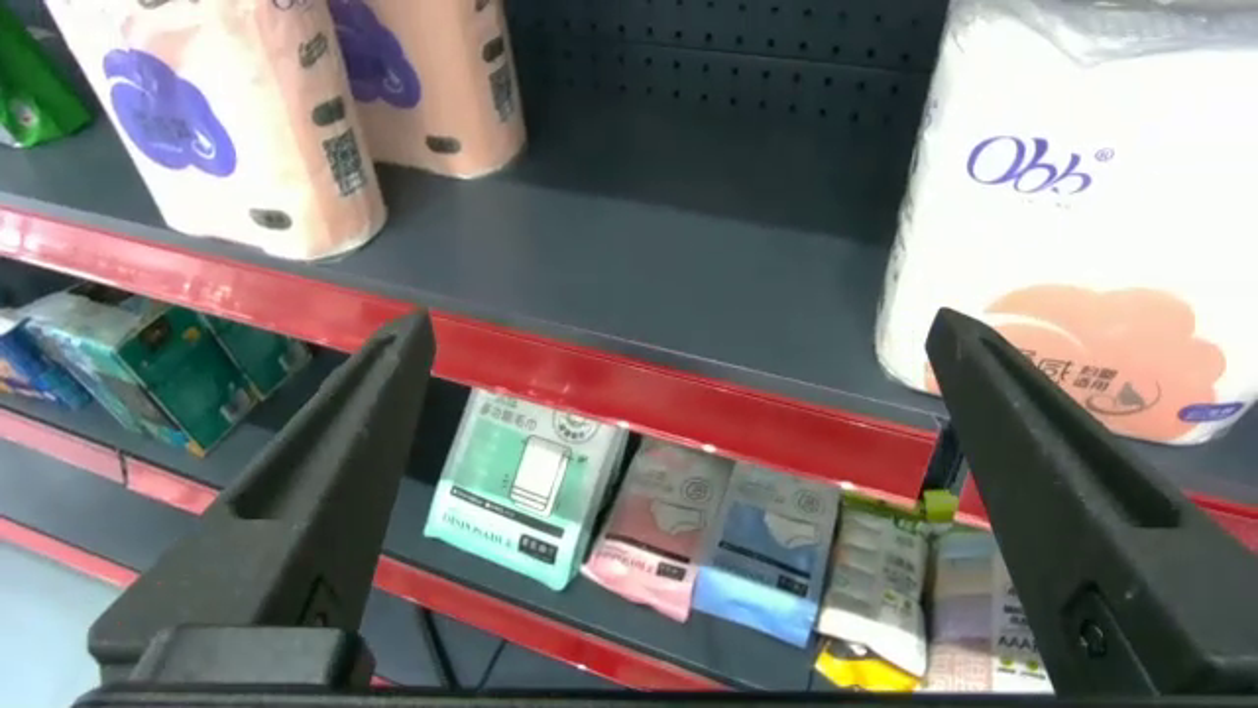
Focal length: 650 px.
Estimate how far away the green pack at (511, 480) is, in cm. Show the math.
Actual span ≈ 17.9 cm
Opposite edges: (449, 457), (597, 512)
Span in pixels = √((597 − 449)² + (512 − 457)²) = 158 px
Distance = focal length × actual span ÷ span in pixels = 650 × 17.9 ÷ 158 = 73.6 cm
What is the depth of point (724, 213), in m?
0.43
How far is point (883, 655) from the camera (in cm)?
59.8
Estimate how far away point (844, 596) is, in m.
0.62
